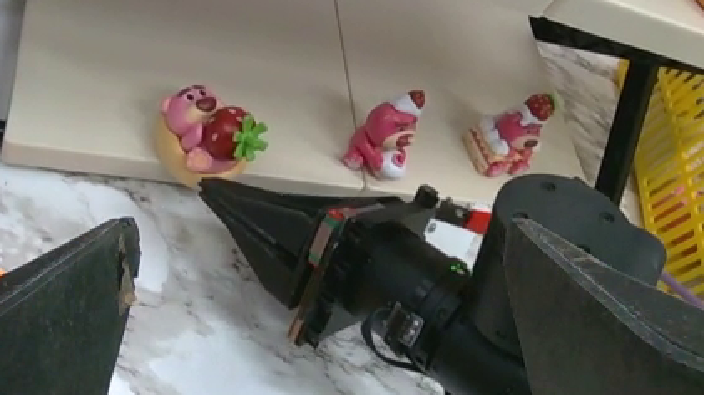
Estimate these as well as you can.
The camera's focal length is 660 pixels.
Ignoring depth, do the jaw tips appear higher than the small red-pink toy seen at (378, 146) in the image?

no

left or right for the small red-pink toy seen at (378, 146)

right

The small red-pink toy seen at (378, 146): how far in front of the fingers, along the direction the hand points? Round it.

0.21 meters

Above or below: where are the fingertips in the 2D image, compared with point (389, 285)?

above

